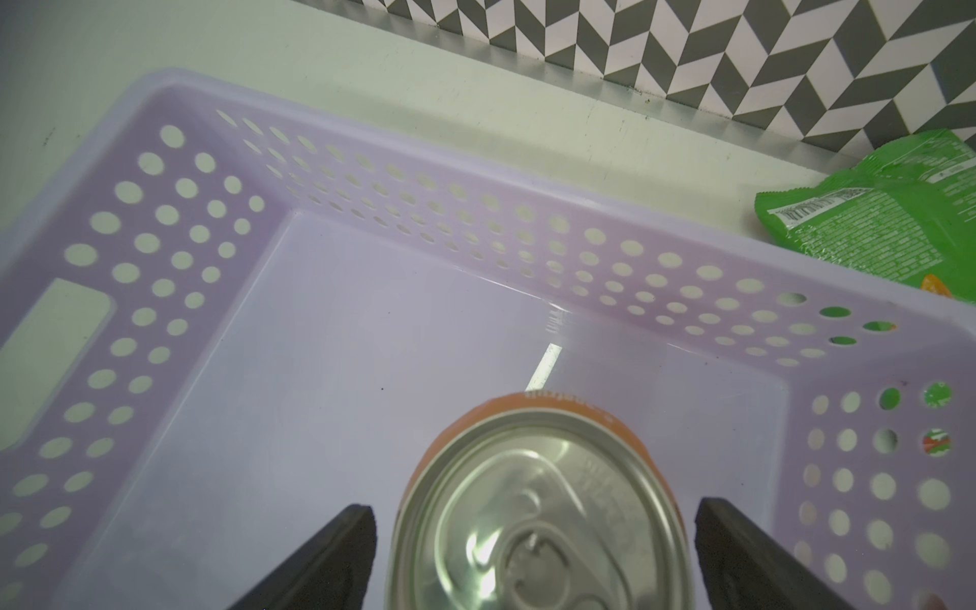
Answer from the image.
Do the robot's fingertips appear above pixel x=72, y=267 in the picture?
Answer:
No.
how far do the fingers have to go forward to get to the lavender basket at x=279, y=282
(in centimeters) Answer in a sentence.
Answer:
The approach-axis offset between the TCP and the lavender basket at x=279, y=282 is 13.3 centimeters.
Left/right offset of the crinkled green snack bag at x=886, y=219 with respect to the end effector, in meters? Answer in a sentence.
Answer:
In the left-right direction, the crinkled green snack bag at x=886, y=219 is displaced from the claw by 0.194 meters to the right.
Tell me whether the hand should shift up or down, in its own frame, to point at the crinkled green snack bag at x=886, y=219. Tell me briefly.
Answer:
The gripper should go up.
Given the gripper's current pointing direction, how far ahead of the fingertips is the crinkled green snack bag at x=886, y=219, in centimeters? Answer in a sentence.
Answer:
The axial distance from the jaws to the crinkled green snack bag at x=886, y=219 is 12.3 centimeters.
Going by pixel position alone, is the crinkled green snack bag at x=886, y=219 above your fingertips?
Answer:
Yes.
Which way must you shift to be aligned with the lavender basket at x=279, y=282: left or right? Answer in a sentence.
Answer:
With respect to the fingers, the lavender basket at x=279, y=282 is located on the left.
